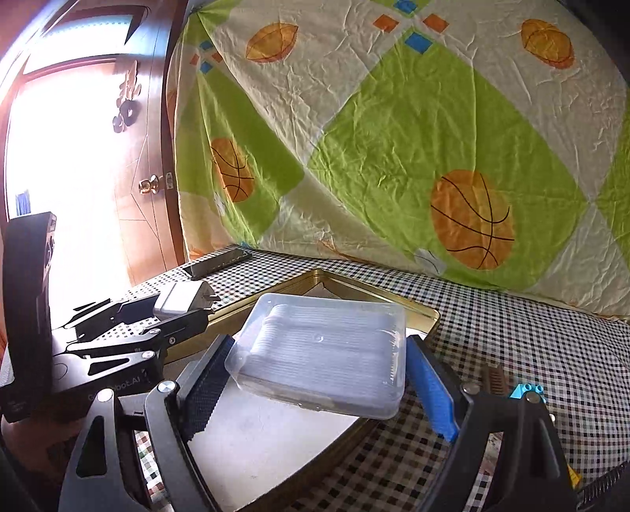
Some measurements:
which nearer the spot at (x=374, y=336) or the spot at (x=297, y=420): spot at (x=374, y=336)
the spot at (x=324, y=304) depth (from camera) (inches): 5
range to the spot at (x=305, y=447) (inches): 6
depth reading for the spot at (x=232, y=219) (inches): 22
